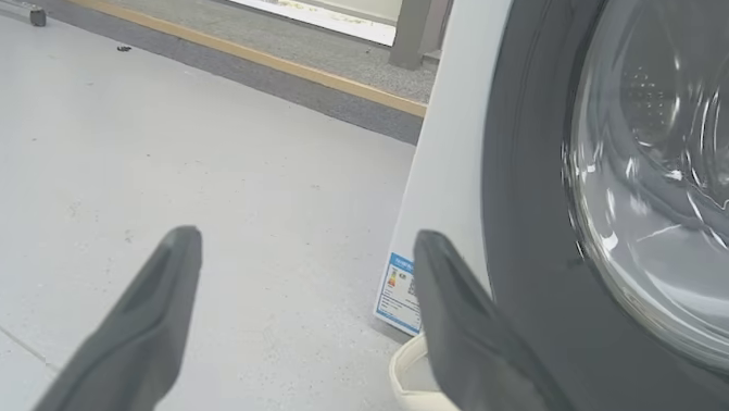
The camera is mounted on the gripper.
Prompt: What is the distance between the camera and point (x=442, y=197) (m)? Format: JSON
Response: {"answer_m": 0.655}

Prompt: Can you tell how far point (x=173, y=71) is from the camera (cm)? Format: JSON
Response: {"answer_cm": 154.0}

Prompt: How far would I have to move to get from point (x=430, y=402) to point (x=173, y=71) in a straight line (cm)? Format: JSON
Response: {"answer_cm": 134.9}

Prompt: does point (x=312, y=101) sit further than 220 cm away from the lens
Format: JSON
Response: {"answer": false}

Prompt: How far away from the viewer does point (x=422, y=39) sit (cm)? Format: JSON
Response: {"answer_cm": 141.5}

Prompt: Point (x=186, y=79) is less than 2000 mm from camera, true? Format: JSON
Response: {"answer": true}

